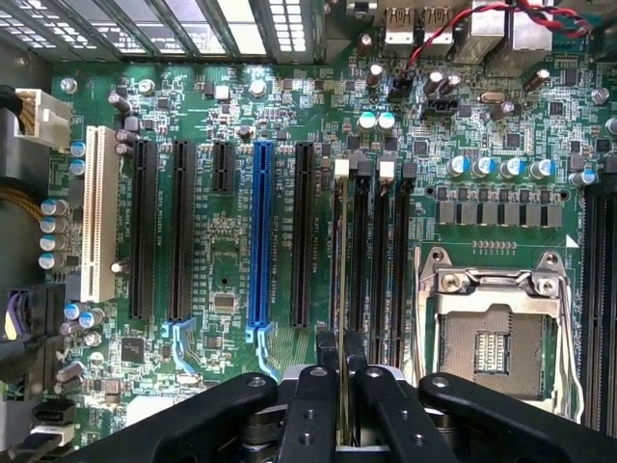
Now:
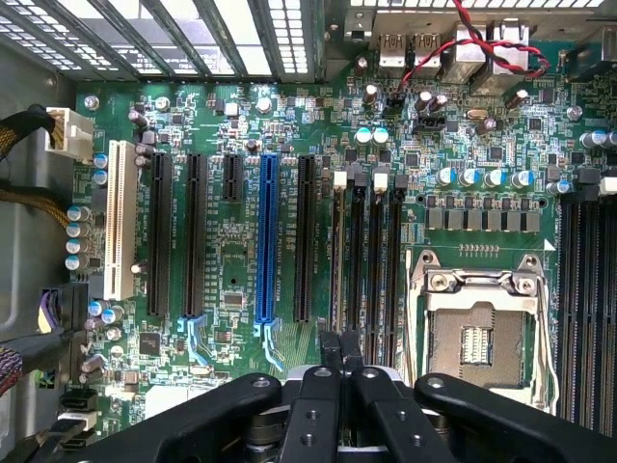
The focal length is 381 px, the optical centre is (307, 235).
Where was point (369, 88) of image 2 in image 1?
[374, 68]
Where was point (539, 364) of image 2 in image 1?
[560, 372]
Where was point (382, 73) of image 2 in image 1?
[387, 53]
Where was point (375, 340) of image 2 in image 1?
[380, 347]
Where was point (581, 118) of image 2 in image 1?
[607, 101]
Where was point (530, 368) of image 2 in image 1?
[551, 378]
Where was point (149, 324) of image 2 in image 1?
[132, 328]
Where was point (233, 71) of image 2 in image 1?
[224, 51]
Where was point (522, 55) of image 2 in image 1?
[545, 29]
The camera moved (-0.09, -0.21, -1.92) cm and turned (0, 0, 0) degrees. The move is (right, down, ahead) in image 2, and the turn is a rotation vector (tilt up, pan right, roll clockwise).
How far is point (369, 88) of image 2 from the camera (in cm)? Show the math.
In image 1: (374, 68)
Lens distortion: small
Corrected for the turn = (374, 68) rotated by (0, 0, 0) degrees = (374, 68)
Parallax in y = 68 - 88 = -20 px
Pixels from centre = 68 - 235 = -167 px
Depth = (focal length * move down - pixels from centre * move ahead) / parallax = (381 * (-0.21) - (-167) * (-1.92)) / (-20) = (-80.01 - 320.64) / (-20) = -400.65 / (-20) = 20.0 cm
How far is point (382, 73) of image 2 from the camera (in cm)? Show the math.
In image 1: (387, 53)
Lens distortion: small
Corrected for the turn = (387, 53) rotated by (0, 0, 0) degrees = (387, 53)
Parallax in y = 53 - 73 = -20 px
Pixels from centre = 53 - 235 = -182 px
Depth = (focal length * move down - pixels from centre * move ahead) / parallax = (381 * (-0.21) - (-182) * (-1.92)) / (-20) = (-80.01 - 349.44) / (-20) = -429.45 / (-20) = 21.5 cm
